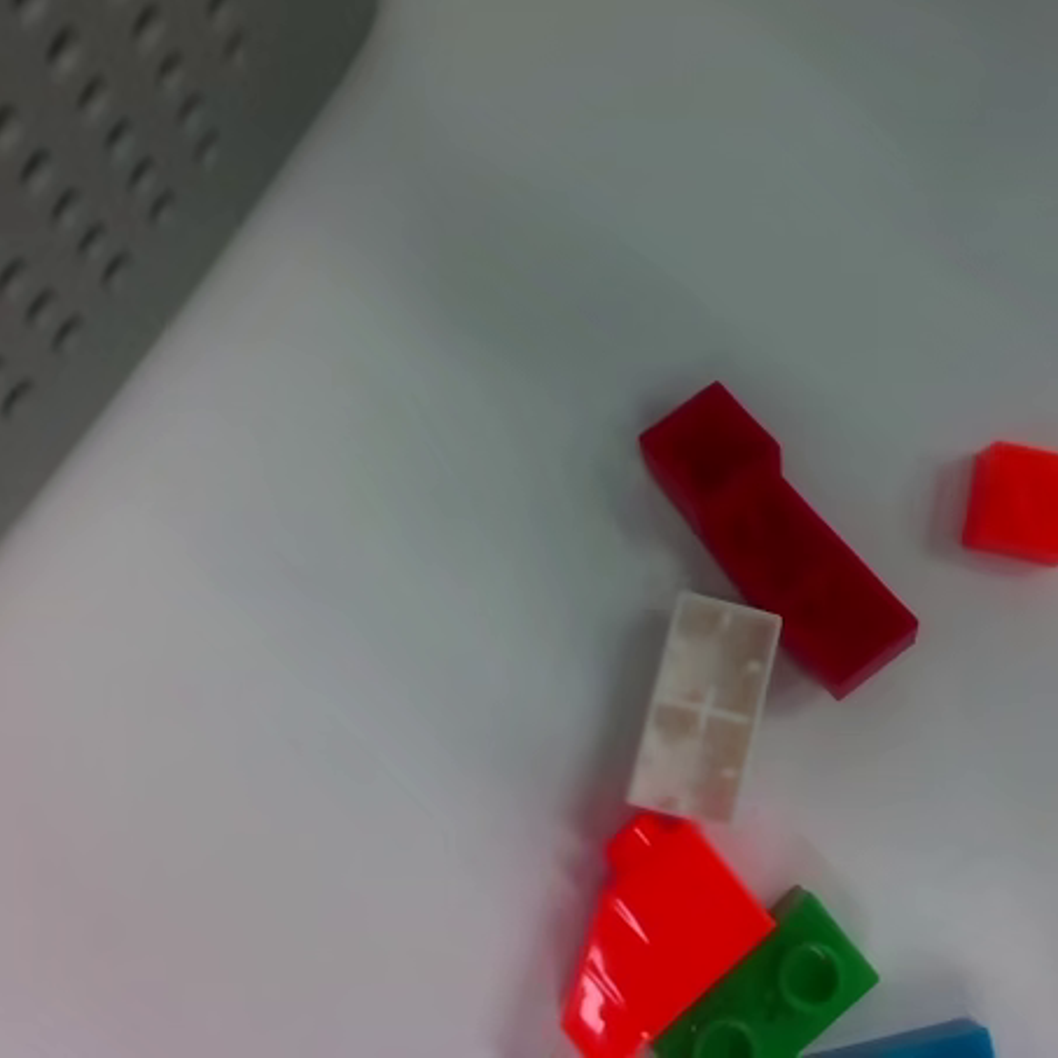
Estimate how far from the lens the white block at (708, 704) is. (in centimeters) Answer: 20.6 cm.
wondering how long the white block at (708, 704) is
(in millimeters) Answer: 31 mm.
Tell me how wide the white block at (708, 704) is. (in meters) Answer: 0.016 m.
